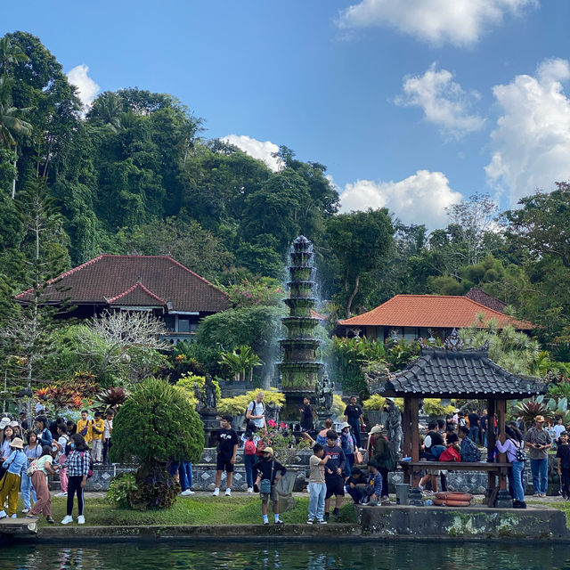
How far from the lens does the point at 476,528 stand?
1597 centimetres

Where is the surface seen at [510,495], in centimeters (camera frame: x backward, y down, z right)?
(-1672, 422, 452)

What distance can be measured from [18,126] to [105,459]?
41.6 m

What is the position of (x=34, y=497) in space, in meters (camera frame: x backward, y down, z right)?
(-17.55, 4.47, -5.27)

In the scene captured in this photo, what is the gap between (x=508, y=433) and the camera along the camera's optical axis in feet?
57.2

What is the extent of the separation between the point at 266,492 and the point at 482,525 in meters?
4.20

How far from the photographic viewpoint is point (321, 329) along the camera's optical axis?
50688mm

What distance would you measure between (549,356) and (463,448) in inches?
1254

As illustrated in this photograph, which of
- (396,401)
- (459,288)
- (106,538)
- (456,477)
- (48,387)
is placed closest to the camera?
(106,538)

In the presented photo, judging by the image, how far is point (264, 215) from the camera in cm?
7244

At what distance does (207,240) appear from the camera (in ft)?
231

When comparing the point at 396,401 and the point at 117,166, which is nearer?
the point at 396,401

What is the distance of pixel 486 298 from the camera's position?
205 ft

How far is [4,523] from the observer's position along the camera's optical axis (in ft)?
48.9

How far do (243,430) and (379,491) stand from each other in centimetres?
1109

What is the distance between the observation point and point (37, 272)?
3098cm

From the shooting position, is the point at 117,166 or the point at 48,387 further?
the point at 117,166

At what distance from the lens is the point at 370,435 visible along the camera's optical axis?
713 inches

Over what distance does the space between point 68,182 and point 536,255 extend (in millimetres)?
37440

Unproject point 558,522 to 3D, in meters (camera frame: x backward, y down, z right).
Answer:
(-15.99, 4.55, 5.25)

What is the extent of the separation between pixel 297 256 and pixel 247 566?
746 inches

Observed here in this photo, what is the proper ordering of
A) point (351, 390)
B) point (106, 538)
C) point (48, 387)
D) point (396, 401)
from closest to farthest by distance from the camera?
point (106, 538) < point (48, 387) < point (396, 401) < point (351, 390)

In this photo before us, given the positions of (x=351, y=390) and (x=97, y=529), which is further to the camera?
(x=351, y=390)
